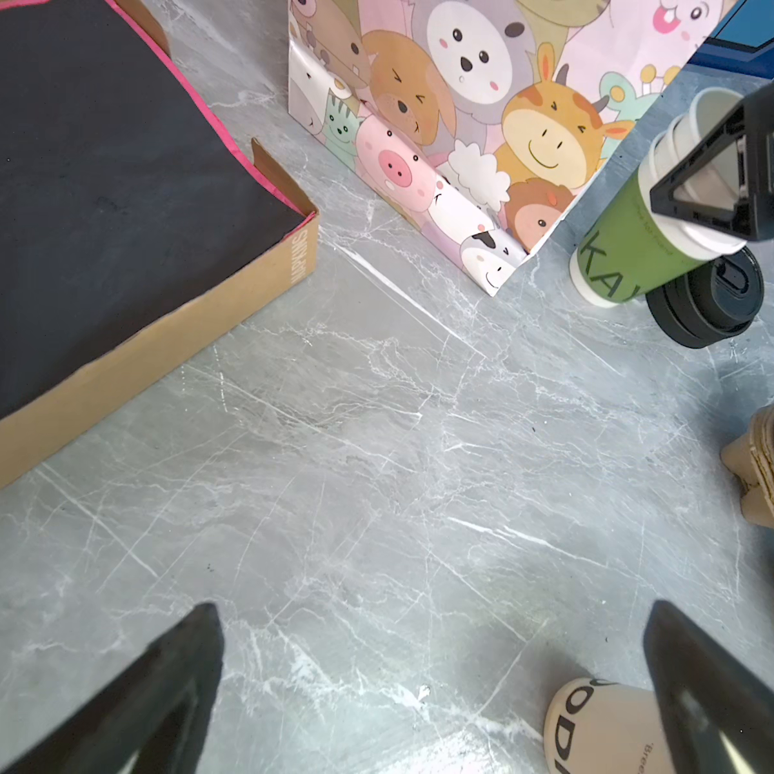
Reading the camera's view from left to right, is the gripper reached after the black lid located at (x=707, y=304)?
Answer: No.
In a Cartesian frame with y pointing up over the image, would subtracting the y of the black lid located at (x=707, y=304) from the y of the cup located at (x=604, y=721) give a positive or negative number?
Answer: Negative.
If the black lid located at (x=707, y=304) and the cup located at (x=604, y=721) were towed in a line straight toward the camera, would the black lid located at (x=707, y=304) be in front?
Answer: No.
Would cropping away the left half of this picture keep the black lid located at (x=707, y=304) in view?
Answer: Yes.
